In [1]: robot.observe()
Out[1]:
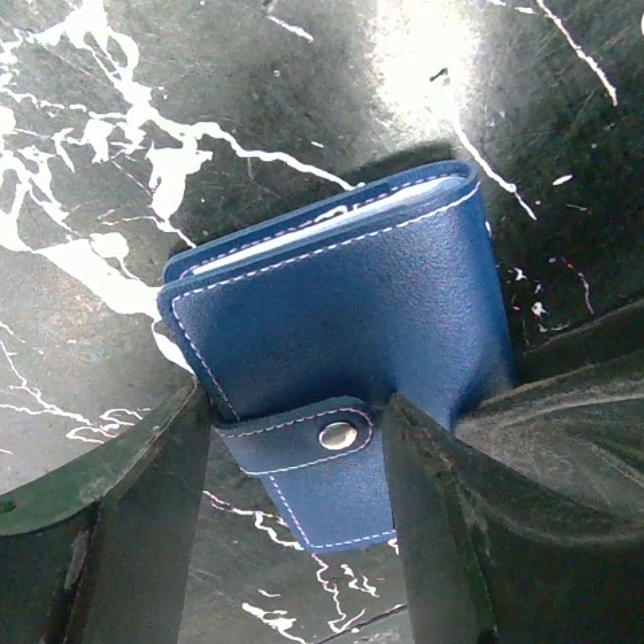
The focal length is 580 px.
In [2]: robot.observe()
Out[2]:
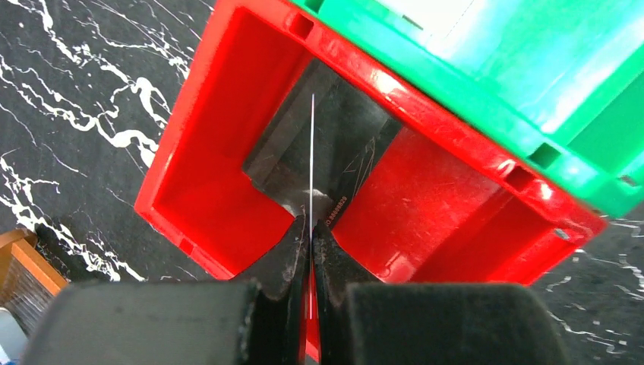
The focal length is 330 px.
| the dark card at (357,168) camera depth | 7.6 inches |
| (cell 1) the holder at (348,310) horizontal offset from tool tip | Right by 0.5 inches |
